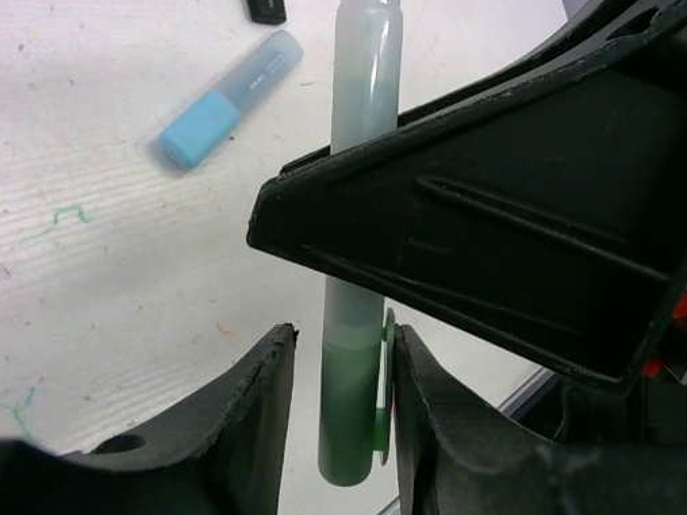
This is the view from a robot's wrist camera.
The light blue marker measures 2.5 cm across.
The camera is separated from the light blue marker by 28.2 cm.
